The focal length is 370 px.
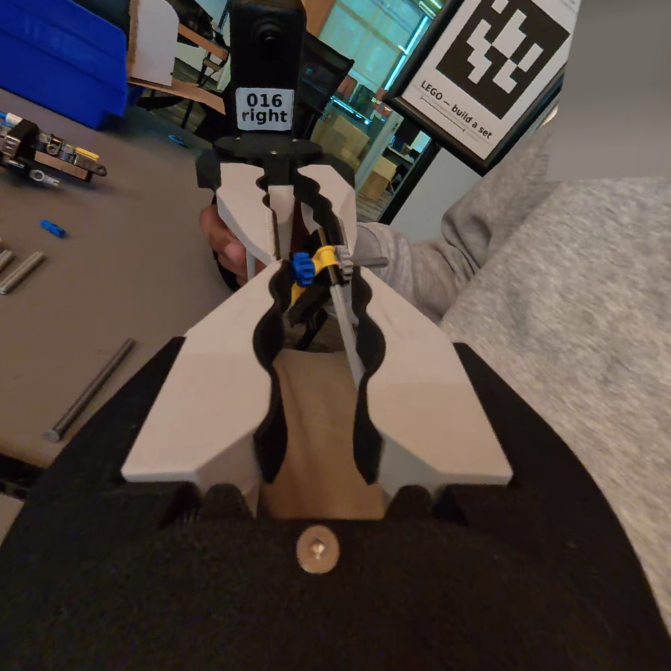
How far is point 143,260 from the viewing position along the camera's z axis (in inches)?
9.87

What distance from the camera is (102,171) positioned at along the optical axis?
27.0cm

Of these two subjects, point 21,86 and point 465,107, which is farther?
point 465,107

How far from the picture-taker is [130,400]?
0.252 feet

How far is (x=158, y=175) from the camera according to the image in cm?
36.2

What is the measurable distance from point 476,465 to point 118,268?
9.50 inches

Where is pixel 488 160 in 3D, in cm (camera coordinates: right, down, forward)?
(28.8, -33.8, 67.1)

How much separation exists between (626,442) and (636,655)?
16.7 cm

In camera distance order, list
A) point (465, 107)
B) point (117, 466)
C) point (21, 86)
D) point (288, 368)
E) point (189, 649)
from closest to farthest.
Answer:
point (189, 649) < point (117, 466) < point (288, 368) < point (21, 86) < point (465, 107)

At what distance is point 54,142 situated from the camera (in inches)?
9.86

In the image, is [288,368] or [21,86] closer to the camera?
[288,368]

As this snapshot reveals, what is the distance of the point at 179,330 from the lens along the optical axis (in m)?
0.22

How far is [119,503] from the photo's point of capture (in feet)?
0.20

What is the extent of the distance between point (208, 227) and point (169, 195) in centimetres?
14.9

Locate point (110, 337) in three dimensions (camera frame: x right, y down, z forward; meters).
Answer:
(-0.119, -0.001, 0.190)

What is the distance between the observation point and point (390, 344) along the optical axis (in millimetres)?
94

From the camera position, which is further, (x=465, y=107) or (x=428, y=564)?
(x=465, y=107)

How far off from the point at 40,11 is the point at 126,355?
0.34 meters

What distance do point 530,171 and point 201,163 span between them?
274 mm

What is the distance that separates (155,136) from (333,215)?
0.42 m

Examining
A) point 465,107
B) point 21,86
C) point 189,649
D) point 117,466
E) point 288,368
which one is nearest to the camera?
point 189,649

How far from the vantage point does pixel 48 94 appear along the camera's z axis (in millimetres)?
329

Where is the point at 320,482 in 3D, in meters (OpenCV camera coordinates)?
(-0.009, 0.076, 0.206)
